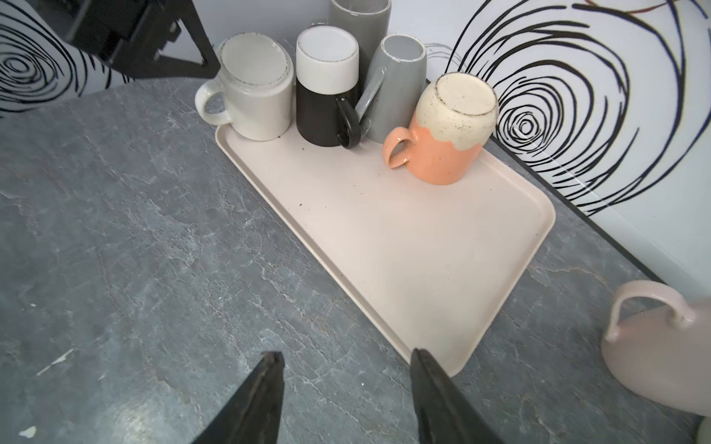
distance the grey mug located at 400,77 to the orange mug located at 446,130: 7.9 cm.
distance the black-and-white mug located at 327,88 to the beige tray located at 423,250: 20.2 cm.
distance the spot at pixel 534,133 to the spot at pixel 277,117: 37.1 cm.
